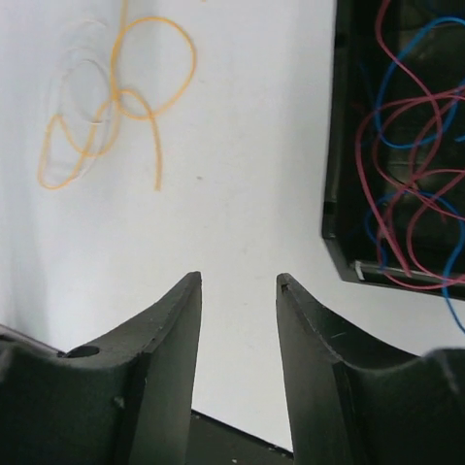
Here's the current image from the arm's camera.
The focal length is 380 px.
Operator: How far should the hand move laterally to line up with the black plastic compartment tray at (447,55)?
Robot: Right: 13.1 cm.
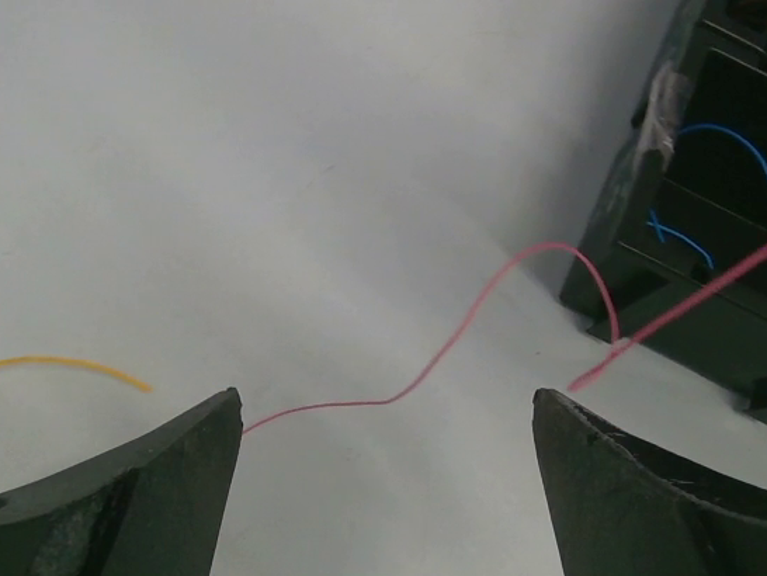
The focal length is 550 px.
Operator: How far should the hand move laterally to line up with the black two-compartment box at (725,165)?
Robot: Right: 17.5 cm.
